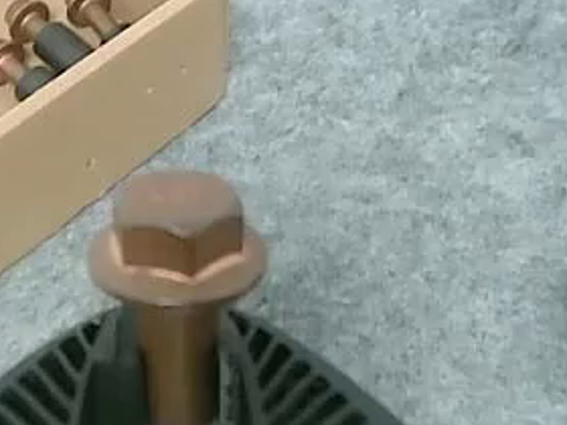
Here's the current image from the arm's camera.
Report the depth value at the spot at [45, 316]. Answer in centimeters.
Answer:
27.5 cm.
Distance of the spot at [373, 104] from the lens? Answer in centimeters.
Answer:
31.2 cm.
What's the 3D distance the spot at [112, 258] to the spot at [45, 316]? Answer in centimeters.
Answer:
16.9 cm.
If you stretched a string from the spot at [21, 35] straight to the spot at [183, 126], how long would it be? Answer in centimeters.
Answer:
7.2 cm.
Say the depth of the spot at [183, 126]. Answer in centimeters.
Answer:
30.7 cm.
